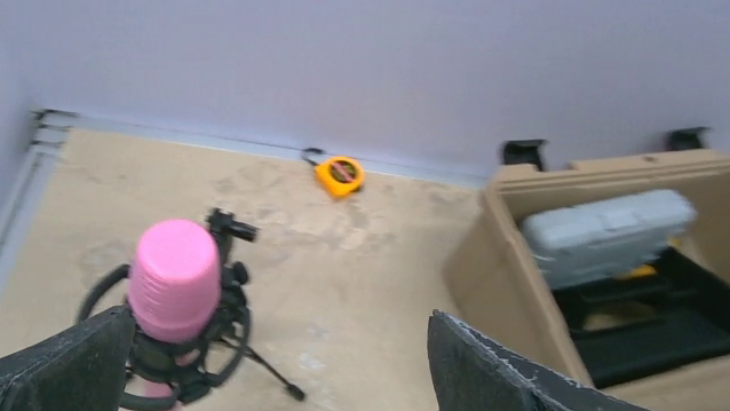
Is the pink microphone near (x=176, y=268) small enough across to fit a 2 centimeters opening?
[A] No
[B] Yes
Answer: A
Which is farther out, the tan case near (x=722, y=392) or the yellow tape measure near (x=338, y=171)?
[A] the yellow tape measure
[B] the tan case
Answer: A
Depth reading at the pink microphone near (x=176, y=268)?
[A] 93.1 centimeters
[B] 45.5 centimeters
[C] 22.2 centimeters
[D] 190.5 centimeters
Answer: C
